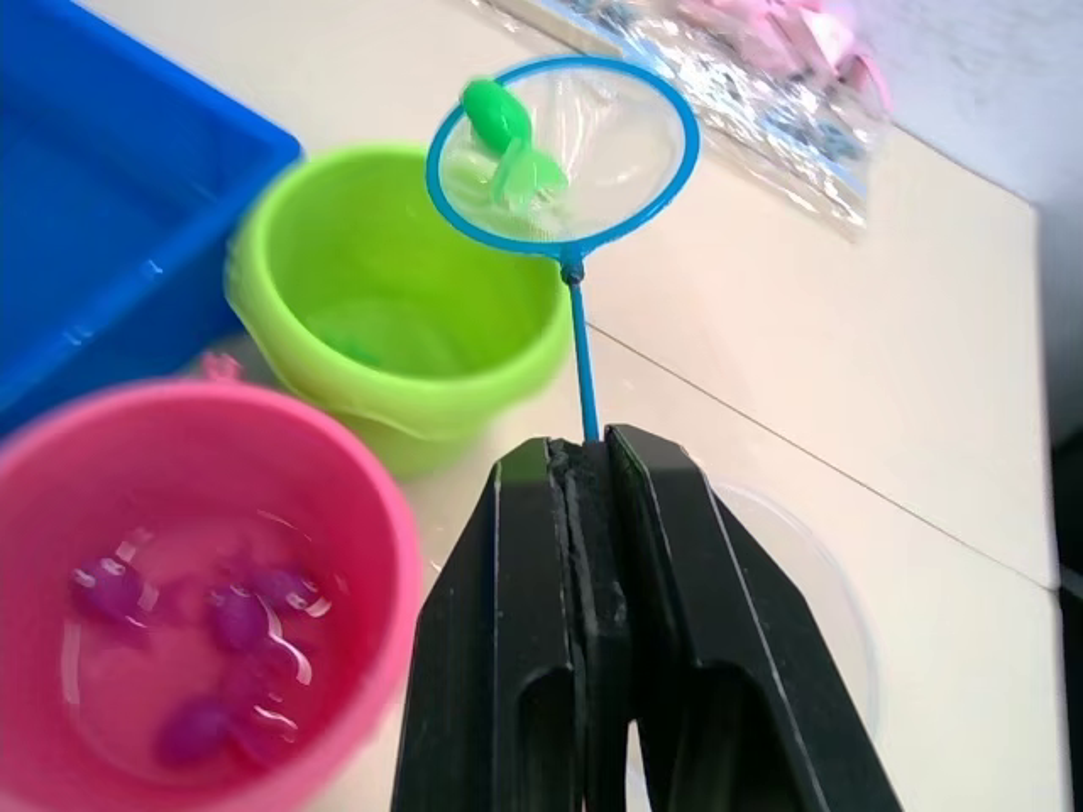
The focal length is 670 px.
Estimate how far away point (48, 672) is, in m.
0.186
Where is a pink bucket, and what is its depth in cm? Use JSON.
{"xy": [193, 457], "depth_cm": 19.6}
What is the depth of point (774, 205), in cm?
45.6
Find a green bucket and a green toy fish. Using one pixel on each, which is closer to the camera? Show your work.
Green bucket: at (408, 329), depth: about 29.3 cm
Green toy fish: at (528, 173), depth: about 17.8 cm
Comparison: 17.8 < 29.3
Answer: green toy fish
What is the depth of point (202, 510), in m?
0.213
